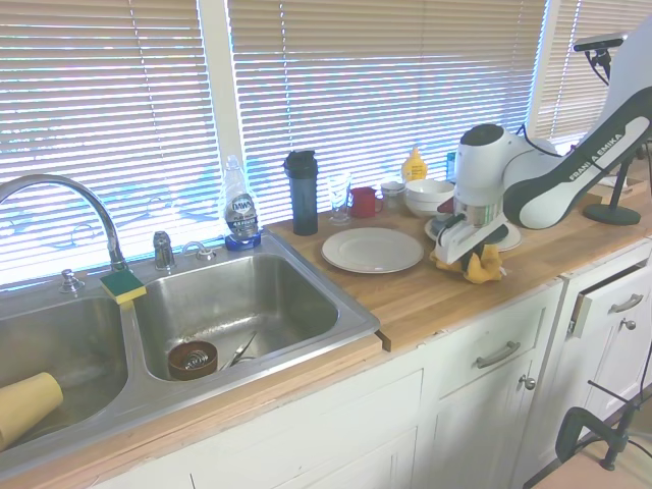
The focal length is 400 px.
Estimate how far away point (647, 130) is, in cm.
53.6
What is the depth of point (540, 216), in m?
0.63
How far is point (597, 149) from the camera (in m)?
0.56
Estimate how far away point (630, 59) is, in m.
0.54
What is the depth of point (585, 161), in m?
0.57
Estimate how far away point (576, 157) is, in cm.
57.6
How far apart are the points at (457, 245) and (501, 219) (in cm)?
13.4
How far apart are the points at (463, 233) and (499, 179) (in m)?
0.13
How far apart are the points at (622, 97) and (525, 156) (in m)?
0.16
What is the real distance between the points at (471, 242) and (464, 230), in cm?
5.5
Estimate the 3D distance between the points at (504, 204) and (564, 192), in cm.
8.7
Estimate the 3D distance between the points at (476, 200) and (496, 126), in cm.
13.2
